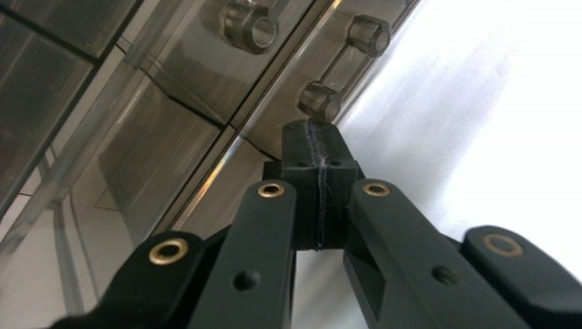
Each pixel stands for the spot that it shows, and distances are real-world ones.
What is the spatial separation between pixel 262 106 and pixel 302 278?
0.184 ft

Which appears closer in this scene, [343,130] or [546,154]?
[546,154]

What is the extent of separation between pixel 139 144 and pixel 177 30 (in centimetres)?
2.8

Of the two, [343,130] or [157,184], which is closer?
[157,184]

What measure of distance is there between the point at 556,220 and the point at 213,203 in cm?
9.1

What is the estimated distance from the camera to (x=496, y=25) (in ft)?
0.30

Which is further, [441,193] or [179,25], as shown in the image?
[441,193]

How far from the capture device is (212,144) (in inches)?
3.27

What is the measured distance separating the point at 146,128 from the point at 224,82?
2.2cm

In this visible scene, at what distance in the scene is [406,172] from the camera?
0.09 meters

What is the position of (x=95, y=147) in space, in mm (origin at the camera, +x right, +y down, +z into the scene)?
(-43, -4, 65)

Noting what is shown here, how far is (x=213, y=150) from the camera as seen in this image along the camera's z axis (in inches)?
3.32

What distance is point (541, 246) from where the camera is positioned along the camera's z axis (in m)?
0.07

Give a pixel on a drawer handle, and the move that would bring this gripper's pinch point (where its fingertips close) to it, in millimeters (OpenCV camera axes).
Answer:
(323, 103), offset (5, -14, -16)

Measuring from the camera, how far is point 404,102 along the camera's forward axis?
9.8 cm

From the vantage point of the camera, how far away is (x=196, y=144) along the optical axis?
0.262ft

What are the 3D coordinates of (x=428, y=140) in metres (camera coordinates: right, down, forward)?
(0.042, -0.007, 0.090)

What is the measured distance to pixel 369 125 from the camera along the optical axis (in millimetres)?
102
